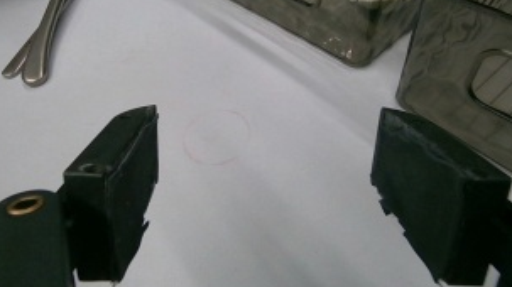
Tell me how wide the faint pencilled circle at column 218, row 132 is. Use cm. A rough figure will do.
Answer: About 4 centimetres.
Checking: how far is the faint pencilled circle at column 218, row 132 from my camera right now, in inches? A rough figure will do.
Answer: About 8 inches.
